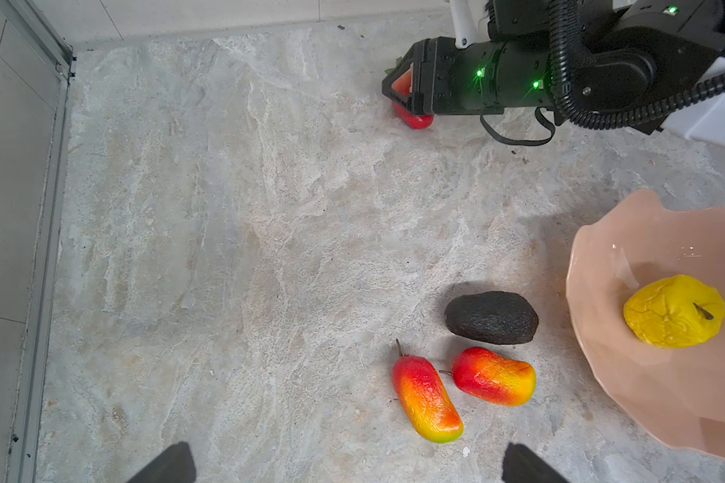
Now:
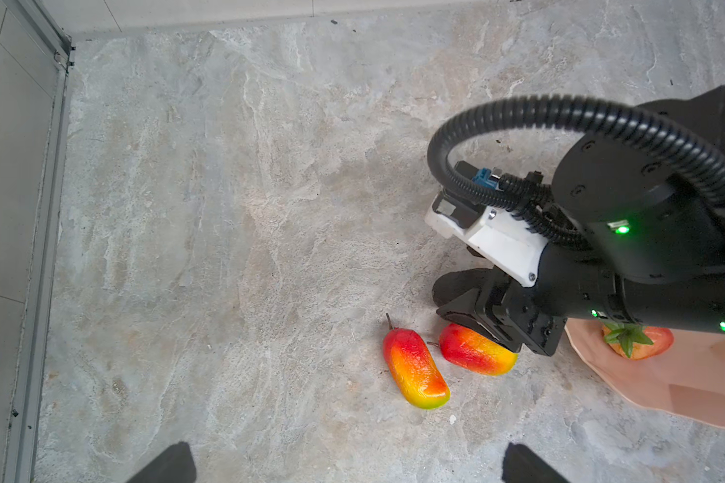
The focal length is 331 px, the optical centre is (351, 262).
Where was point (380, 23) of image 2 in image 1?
[390, 27]
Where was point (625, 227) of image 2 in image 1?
moved
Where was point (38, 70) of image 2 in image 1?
[39, 83]
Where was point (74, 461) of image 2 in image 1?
out of view
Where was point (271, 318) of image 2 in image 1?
[276, 342]
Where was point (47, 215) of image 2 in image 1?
[47, 233]
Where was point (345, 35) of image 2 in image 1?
[352, 41]
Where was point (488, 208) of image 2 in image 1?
moved
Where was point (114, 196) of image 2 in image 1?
[114, 213]
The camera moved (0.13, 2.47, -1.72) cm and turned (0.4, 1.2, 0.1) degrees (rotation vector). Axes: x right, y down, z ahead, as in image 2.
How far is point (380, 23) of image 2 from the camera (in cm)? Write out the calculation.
Same point in image 1: (390, 27)
Lens distortion: small, but non-square pixels can throw off triangulation
Estimated depth: about 52.2 cm
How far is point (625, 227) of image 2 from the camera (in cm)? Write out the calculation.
Same point in image 1: it moved, so can't triangulate
Estimated depth: about 15.0 cm
